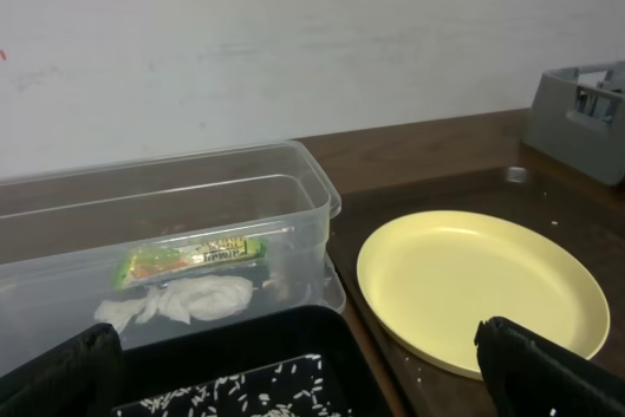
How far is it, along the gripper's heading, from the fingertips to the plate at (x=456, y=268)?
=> 21.2 cm ahead.
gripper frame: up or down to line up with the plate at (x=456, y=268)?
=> Go down.
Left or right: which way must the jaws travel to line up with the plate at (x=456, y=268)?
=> It's right for the plate at (x=456, y=268).
